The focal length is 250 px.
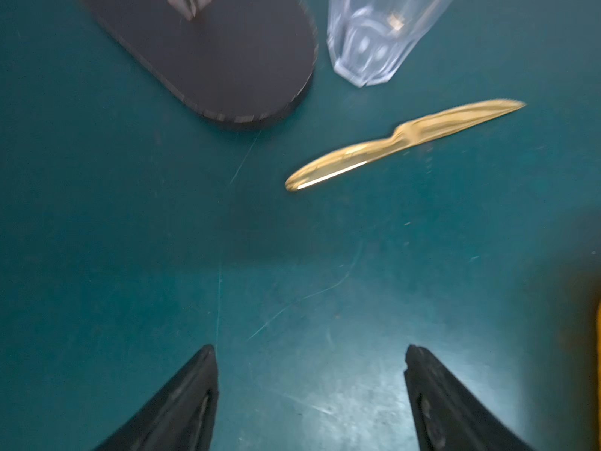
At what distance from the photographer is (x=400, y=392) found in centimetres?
18.3

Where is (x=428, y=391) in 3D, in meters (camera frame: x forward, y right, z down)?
(0.077, 0.040, 0.048)

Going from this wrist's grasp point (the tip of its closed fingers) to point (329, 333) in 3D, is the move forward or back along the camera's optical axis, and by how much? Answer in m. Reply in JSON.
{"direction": "forward", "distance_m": 0.091}

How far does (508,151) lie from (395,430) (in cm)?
22.9

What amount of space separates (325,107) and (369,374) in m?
0.197

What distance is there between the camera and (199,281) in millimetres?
189

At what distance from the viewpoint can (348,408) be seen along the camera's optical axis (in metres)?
0.182

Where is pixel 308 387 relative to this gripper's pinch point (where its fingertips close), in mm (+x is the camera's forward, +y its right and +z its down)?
(87, 0, 60)

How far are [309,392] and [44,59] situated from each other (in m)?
0.308

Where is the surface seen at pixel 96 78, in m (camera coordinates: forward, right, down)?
(0.203, -0.156, -0.107)

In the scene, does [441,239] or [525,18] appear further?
[525,18]

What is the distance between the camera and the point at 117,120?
200 mm

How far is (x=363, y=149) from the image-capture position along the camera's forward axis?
201 millimetres

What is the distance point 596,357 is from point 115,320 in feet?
1.205

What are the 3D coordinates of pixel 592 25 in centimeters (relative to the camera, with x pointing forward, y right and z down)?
(22.0, 28.2, -18.0)

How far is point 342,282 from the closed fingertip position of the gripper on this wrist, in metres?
0.099

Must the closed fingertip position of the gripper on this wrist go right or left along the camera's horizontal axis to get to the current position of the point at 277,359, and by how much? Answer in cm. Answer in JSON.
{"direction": "left", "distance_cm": 2.2}

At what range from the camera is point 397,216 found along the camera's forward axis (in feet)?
0.648

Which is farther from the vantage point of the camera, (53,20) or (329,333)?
(53,20)

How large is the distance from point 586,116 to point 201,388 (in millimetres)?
349

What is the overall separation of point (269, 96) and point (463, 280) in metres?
0.200

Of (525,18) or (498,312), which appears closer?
(498,312)

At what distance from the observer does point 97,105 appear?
201 millimetres

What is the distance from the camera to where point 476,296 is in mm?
192

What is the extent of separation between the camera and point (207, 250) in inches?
7.54
